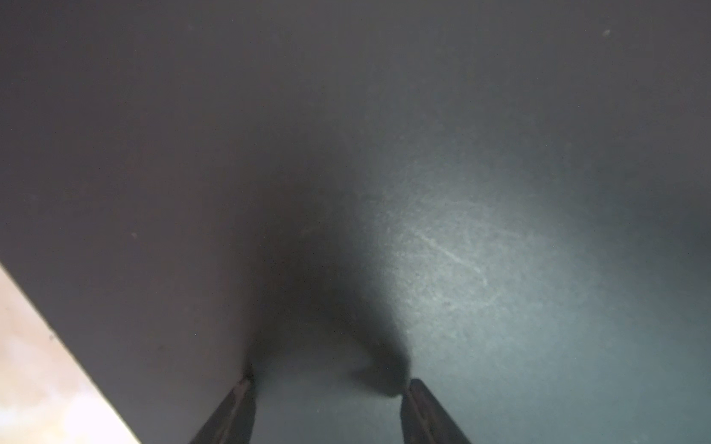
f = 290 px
Roughly how far is point (213,267) from point (456,359) in the actual scene (centimetres)? 8.3 cm
How far is point (193,178) from where the picture was taken (centimetres)? 7.0 cm
Say the depth of point (456,359). Report lengths in centimetres. 9.9 cm
What's the z-distance of point (213,267) from the camera (centimetres)? 7.8 cm
How far away from the viewer does point (330,250) sit (centimetres)? 8.1 cm
Distance of point (55,92) relative to point (193,178) (centimetres)? 3.4 cm
